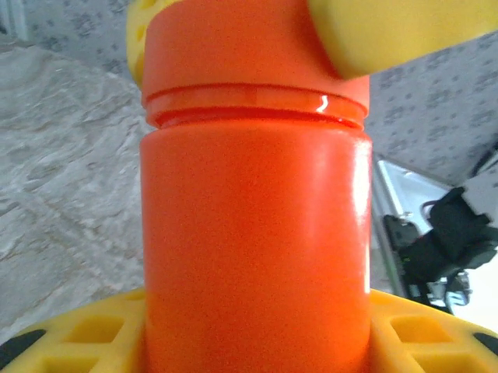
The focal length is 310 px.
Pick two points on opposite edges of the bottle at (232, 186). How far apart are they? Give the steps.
True span: about 4.6 cm
Edge pixels: (142, 186), (370, 186)
Span in pixels = 370 - 142 = 228 px
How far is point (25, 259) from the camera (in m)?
0.284
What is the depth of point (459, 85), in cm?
60.3
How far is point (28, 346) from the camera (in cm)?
5.7
